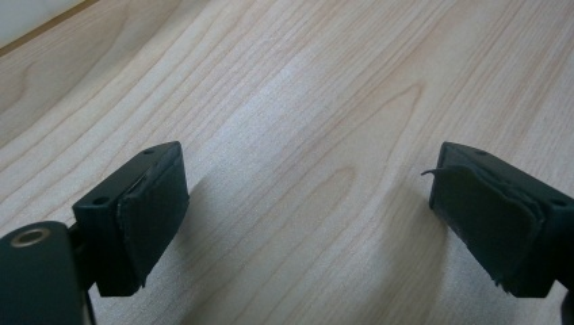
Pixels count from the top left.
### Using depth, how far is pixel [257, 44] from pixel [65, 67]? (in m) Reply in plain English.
Approximately 0.082 m.

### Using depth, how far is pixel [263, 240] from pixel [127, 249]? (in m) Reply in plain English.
Approximately 0.043 m.

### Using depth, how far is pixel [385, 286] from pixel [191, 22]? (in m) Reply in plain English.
Approximately 0.134 m.

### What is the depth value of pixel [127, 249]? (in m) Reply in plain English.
I'd estimate 0.061 m.

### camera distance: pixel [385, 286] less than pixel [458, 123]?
Yes

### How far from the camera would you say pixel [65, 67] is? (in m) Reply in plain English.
I'd estimate 0.123 m.

